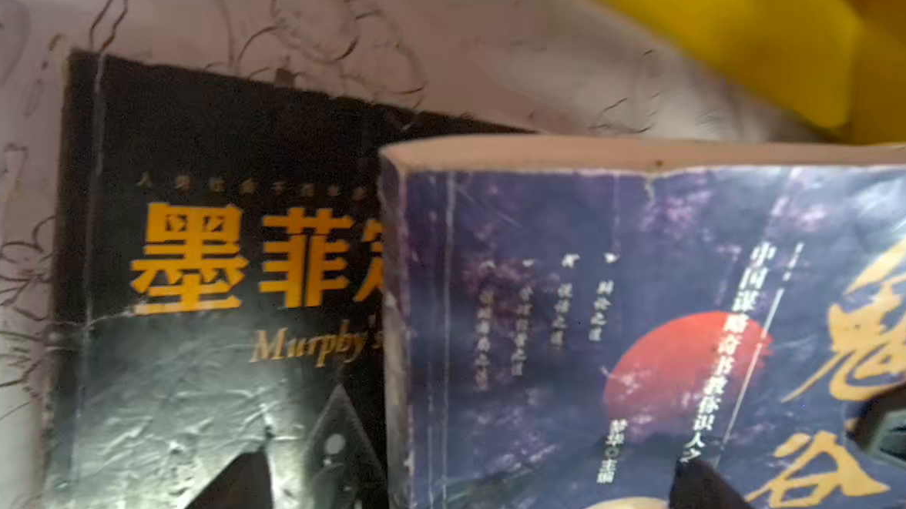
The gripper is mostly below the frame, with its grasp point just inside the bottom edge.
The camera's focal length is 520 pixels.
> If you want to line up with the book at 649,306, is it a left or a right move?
Right
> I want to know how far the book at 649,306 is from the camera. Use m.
0.099 metres
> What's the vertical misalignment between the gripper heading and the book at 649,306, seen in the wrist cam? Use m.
Up by 0.025 metres
